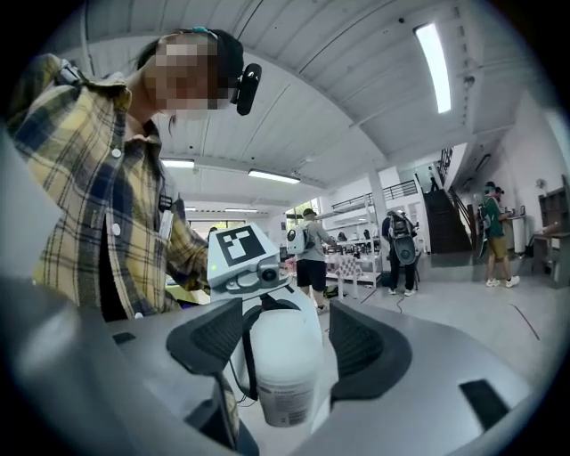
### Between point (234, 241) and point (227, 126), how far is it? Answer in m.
2.20 m

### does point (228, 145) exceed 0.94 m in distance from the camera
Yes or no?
Yes

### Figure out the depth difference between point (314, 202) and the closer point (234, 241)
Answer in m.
4.71 m

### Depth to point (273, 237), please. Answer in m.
5.11 m

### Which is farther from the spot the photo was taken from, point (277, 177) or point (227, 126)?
Point (277, 177)

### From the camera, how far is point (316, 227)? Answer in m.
1.81 m

